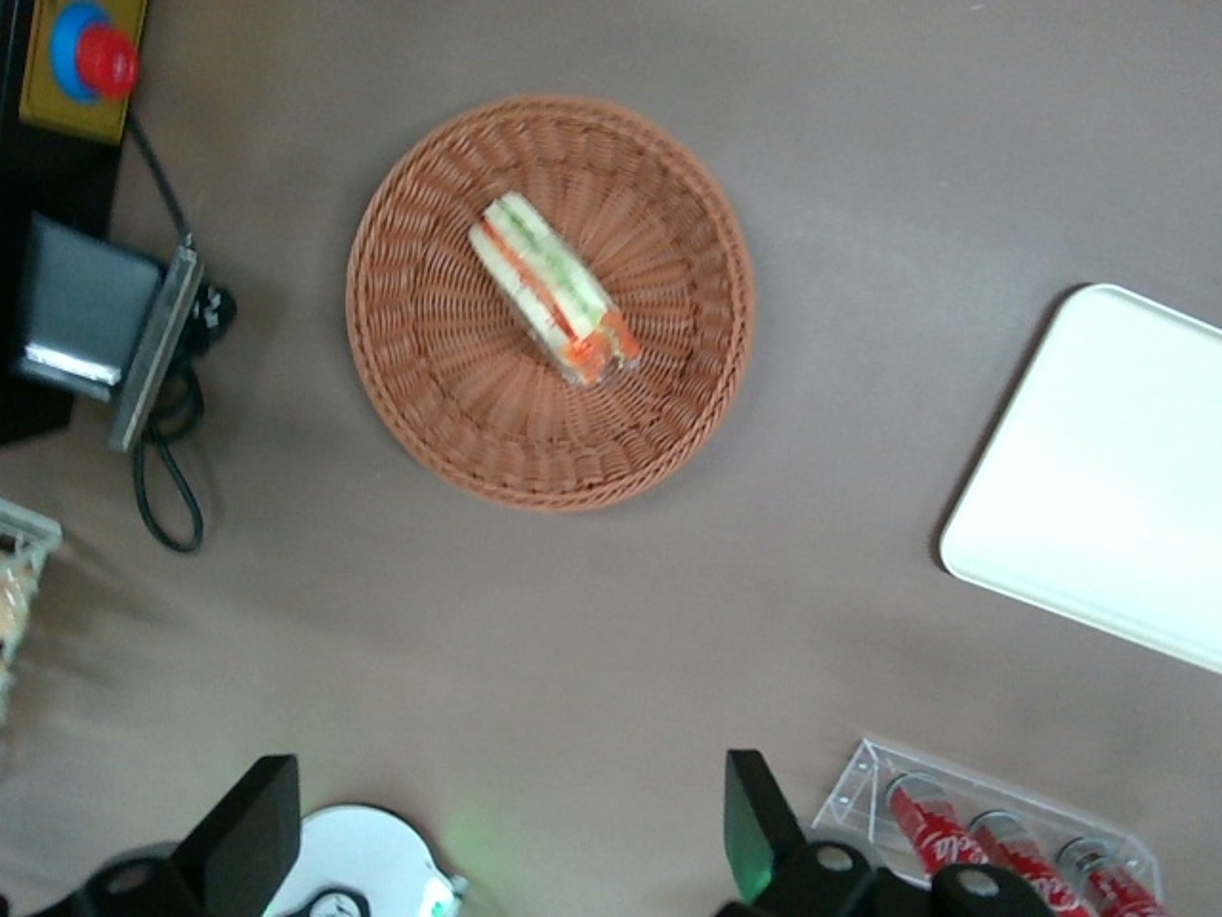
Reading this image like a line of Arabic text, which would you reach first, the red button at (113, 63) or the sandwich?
the sandwich
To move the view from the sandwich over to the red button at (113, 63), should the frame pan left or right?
left
